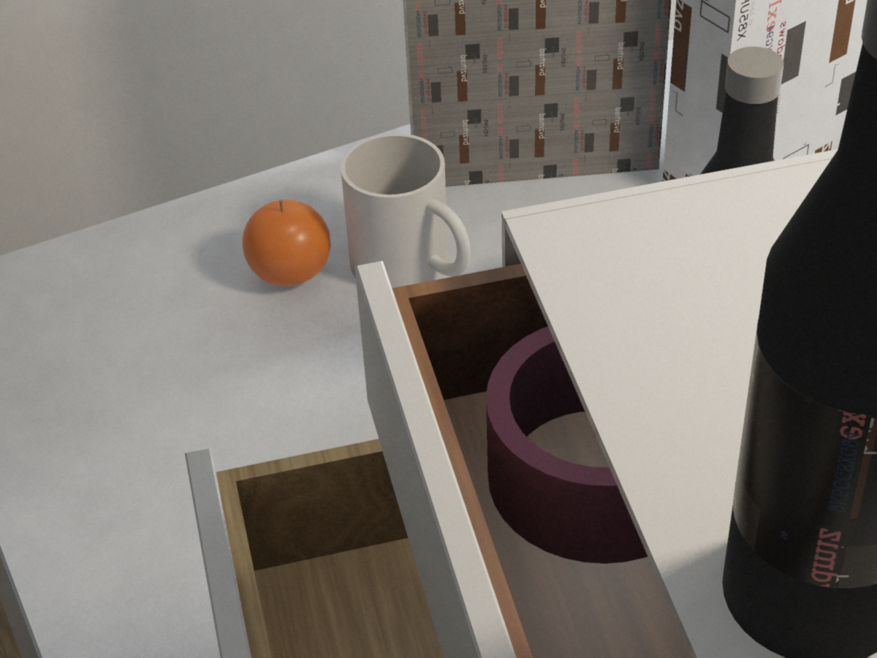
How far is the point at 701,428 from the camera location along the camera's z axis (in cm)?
58.6

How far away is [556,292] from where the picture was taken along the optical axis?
0.64 m

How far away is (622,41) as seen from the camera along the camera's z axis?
3.944 feet

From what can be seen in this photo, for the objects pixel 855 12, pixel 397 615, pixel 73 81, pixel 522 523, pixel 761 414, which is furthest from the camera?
pixel 73 81

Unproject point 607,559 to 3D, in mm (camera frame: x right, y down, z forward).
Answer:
(69, 93, 650)

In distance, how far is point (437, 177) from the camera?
3.752ft

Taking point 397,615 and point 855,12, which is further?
point 855,12

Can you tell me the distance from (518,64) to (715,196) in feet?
1.80

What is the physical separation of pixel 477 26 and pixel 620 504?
628 mm

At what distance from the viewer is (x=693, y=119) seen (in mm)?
1195

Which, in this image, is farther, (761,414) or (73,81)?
(73,81)

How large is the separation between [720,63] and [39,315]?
1.737ft

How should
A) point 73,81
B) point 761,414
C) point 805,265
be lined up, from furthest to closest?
point 73,81, point 761,414, point 805,265

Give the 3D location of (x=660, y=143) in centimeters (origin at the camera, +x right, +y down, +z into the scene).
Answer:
(17.6, -14.7, 127.1)

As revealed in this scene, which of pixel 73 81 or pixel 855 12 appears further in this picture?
pixel 73 81

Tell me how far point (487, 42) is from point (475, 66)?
0.076ft

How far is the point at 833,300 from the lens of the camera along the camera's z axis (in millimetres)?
415

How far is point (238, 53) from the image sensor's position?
151.7 cm

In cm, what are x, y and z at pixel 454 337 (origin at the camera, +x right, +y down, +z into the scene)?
(0.7, 0.4, 69.8)

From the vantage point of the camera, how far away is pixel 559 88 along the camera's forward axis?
1.23 meters

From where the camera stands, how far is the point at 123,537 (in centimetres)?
103.3

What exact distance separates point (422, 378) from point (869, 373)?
0.23 meters

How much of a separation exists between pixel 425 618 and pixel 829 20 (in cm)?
63.5
